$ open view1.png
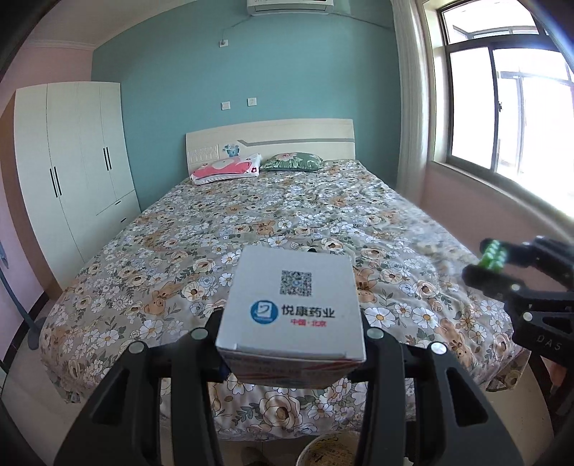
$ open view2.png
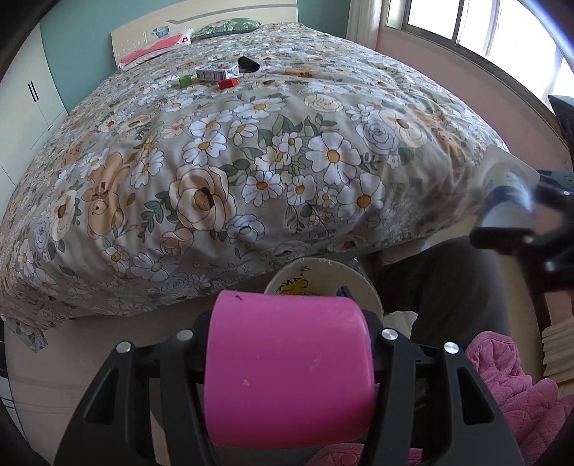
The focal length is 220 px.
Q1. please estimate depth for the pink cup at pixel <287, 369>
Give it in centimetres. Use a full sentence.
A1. The distance from the camera to the pink cup at pixel <287, 369> comes out to 5.7 centimetres.

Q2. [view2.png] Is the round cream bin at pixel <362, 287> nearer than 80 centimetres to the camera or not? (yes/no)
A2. Yes

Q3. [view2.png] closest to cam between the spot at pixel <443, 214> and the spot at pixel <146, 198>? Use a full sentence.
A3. Comparing the spot at pixel <443, 214> with the spot at pixel <146, 198>, the nearer to the camera is the spot at pixel <146, 198>.

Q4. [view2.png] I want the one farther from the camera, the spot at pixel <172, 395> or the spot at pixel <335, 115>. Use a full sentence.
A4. Seen from the camera, of the spot at pixel <172, 395> and the spot at pixel <335, 115> the further one is the spot at pixel <335, 115>.

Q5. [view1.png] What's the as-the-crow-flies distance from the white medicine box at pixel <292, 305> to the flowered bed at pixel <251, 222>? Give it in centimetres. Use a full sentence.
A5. The real-world distance between the white medicine box at pixel <292, 305> and the flowered bed at pixel <251, 222> is approximately 98.4 centimetres.

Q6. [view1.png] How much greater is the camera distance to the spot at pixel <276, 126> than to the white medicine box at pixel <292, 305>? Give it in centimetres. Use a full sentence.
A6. The difference in camera distance, the spot at pixel <276, 126> minus the white medicine box at pixel <292, 305>, is 197.7 centimetres.

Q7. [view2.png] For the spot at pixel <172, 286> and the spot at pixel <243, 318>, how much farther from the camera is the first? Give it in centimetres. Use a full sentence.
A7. The front-to-back separation from the spot at pixel <243, 318> back to the spot at pixel <172, 286> is 28.4 centimetres.

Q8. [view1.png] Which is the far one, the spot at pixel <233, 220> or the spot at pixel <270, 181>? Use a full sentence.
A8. Checking the spot at pixel <233, 220> against the spot at pixel <270, 181>, the farther from the camera turns out to be the spot at pixel <270, 181>.

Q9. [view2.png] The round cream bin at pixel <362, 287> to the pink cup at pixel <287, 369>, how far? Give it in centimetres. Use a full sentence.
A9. The real-world distance between the round cream bin at pixel <362, 287> and the pink cup at pixel <287, 369> is approximately 42.5 centimetres.

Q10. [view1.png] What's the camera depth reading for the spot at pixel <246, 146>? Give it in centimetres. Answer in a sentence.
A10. The distance from the camera to the spot at pixel <246, 146> comes out to 210.6 centimetres.

